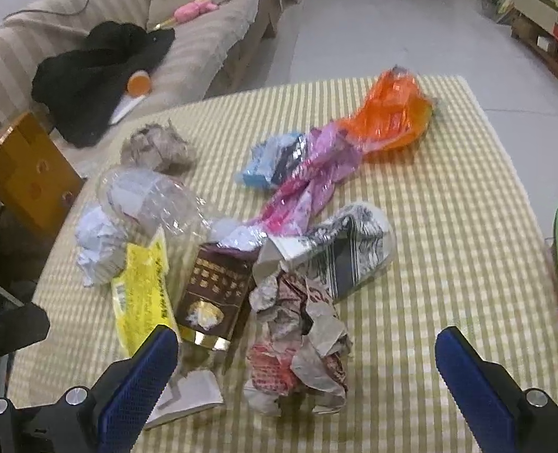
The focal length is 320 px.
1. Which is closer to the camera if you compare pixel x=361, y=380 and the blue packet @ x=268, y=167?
Pixel x=361, y=380 is the nearer one.
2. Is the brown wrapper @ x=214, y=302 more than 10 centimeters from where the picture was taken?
yes
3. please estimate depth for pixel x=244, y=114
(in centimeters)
Maybe 40.1 centimeters.
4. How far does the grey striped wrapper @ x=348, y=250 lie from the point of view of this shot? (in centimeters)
The depth is 20.7 centimeters.
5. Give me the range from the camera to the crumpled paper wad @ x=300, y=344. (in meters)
The camera is 0.164 meters from the crumpled paper wad @ x=300, y=344.
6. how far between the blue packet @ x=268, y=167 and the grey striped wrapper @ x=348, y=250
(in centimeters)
roughly 10.8 centimeters
